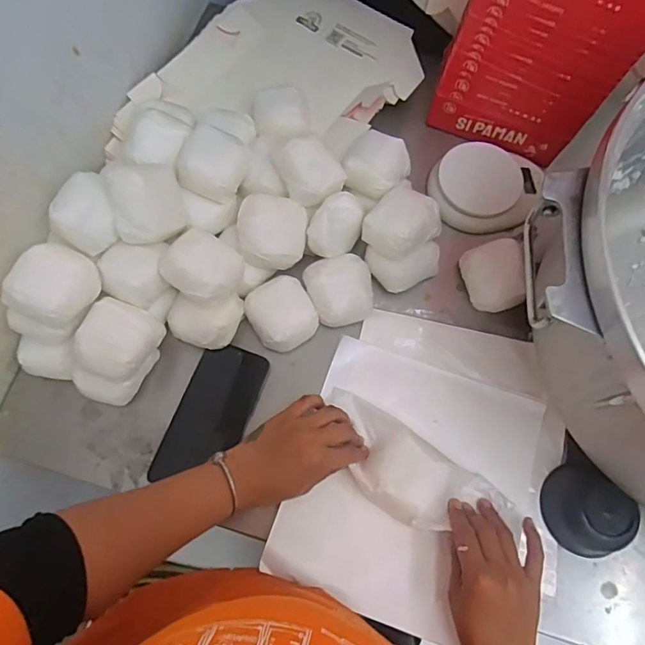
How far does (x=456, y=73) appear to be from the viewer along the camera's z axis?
1.924 ft

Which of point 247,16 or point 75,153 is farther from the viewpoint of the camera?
point 247,16

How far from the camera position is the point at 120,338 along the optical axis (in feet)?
1.632

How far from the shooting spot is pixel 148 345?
51.5cm

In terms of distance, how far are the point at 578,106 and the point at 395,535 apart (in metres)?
0.525

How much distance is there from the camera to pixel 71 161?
559 millimetres

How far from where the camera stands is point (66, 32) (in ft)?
1.594

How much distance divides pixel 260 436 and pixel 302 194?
27.2cm

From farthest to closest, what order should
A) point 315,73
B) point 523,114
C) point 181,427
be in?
point 315,73 > point 523,114 > point 181,427

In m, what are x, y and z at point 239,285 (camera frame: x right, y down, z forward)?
(-0.096, -0.043, 0.558)

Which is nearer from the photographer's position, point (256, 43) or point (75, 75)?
point (75, 75)

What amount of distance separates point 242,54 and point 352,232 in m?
0.325

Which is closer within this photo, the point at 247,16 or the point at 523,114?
the point at 523,114

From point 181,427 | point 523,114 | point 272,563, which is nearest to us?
point 272,563

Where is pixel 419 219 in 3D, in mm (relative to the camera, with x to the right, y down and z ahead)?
(108, -115, 537)

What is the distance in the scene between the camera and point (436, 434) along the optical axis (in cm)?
55.2

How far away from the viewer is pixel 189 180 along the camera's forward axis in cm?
53.5

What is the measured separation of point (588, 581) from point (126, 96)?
2.543 feet

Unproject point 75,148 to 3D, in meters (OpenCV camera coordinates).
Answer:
(-0.286, -0.201, 0.558)

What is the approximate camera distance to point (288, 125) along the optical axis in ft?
1.944

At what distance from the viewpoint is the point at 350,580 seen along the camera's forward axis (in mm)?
483

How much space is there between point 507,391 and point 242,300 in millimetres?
330

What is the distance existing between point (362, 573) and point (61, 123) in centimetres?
57.2
